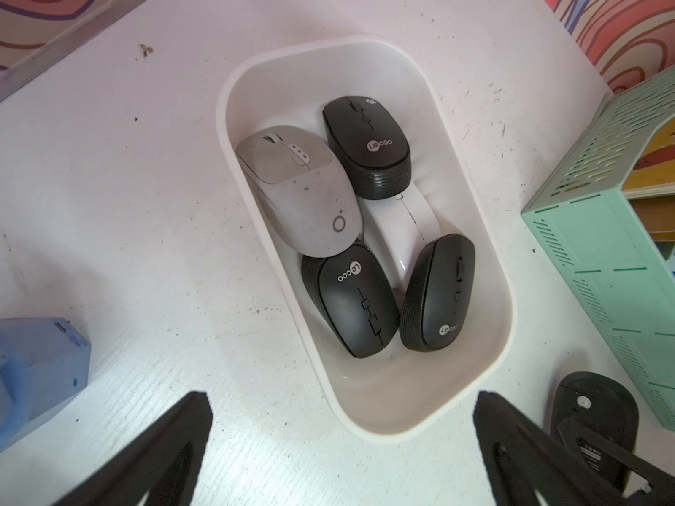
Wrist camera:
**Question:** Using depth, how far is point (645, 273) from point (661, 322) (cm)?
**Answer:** Roughly 5.8 cm.

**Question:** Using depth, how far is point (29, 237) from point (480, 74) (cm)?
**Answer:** Roughly 43.3 cm.

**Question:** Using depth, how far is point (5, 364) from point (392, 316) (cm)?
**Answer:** Roughly 21.8 cm.

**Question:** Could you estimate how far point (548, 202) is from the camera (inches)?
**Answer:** Point (548, 202) sits about 11.6 in away.

